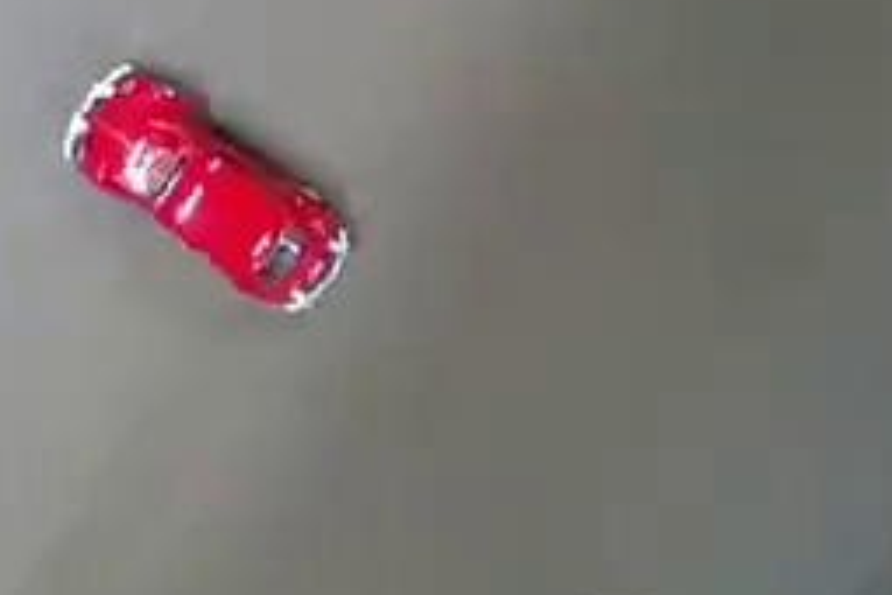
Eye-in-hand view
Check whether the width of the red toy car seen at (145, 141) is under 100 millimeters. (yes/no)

Yes

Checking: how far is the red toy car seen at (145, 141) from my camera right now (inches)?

Around 20.2 inches

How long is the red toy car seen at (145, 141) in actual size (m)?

Around 0.119 meters

